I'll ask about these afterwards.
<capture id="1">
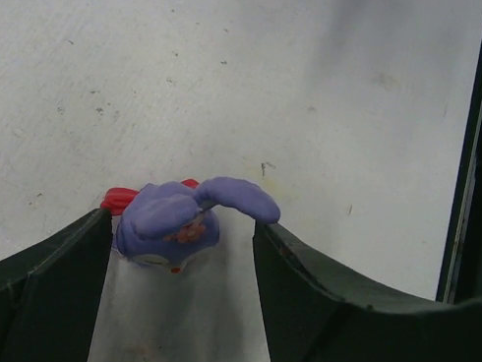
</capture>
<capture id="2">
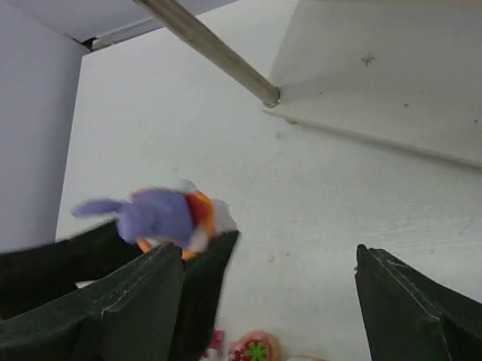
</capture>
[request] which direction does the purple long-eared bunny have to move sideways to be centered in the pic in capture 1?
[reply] Right
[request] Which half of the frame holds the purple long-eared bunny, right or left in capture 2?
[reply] Left
